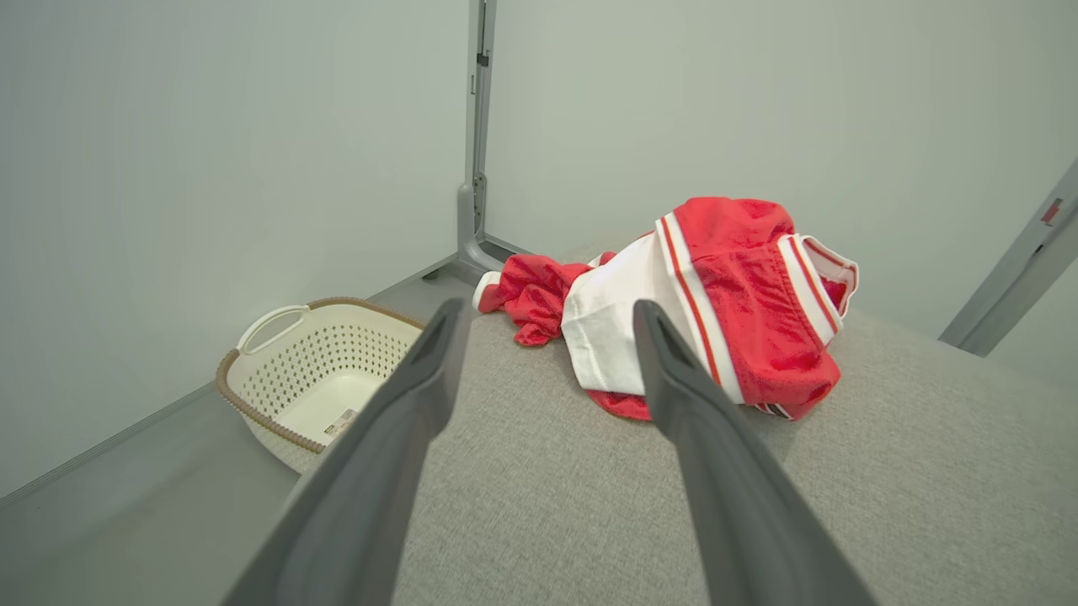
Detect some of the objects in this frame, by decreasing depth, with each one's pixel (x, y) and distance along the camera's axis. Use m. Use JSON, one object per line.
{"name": "gray metal stand", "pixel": [472, 197], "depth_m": 0.919}
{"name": "white plastic laundry basket", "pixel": [298, 376], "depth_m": 0.661}
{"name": "red and white jacket", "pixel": [760, 302], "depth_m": 0.251}

